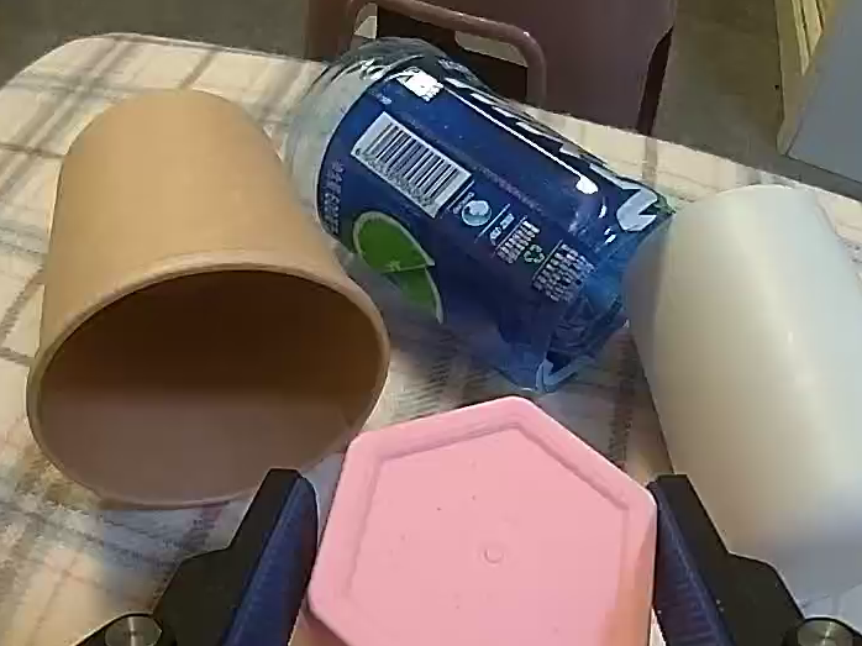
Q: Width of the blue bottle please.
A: 2.6 inches or so.
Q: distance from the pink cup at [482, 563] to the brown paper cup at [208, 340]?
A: 6.1 inches
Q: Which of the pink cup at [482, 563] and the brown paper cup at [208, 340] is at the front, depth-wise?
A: The pink cup sits closer.
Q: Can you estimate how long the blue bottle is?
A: Around 4.6 inches, longest side.
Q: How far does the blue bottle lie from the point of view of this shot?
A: 7.7 inches or so.
